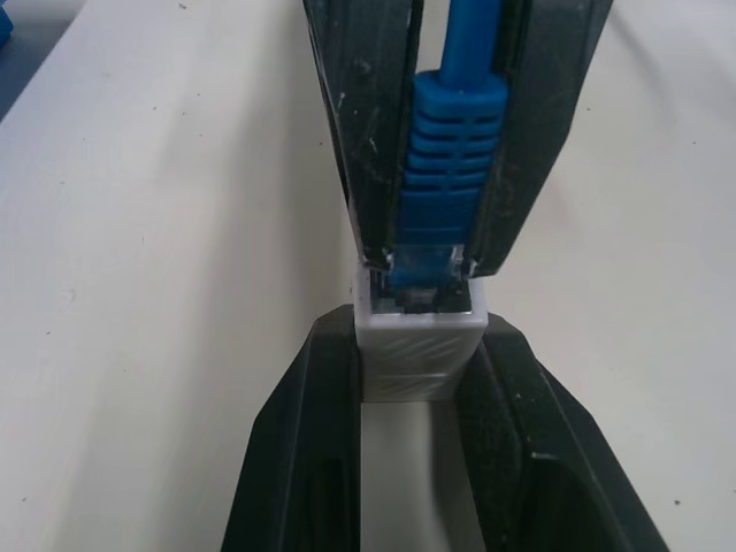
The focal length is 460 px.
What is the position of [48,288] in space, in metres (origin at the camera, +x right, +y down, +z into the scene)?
(-0.078, 0.002, 0.109)

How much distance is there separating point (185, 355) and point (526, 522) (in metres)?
0.074

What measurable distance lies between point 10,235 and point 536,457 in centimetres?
13.4

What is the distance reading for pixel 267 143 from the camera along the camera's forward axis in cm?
13.9

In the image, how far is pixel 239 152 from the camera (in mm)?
136

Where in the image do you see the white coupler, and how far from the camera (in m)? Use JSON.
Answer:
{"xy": [416, 346], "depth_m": 0.074}

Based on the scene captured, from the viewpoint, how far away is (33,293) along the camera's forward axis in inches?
4.25

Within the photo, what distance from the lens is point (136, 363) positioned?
0.320ft

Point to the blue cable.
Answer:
(452, 148)

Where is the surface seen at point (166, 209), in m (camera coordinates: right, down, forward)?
(-0.055, -0.019, 0.123)

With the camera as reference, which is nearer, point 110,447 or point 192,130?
point 110,447

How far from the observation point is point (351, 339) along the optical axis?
0.254 feet

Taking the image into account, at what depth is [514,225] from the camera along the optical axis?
6.1 centimetres

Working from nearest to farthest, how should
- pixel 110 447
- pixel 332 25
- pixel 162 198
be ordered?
1. pixel 332 25
2. pixel 110 447
3. pixel 162 198

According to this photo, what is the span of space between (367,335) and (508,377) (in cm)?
2.3

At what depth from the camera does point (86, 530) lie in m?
0.080

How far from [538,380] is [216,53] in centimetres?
16.2

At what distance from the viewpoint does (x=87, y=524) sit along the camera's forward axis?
0.081 m

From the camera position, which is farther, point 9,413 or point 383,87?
point 9,413
